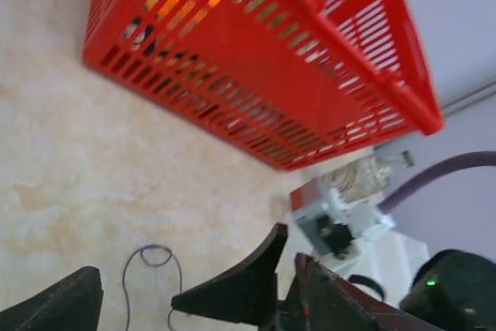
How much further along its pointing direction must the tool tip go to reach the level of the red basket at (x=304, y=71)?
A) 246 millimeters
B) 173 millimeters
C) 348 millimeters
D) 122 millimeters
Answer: C
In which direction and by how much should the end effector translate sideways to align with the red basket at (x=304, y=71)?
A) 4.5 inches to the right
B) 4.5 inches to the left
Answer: A
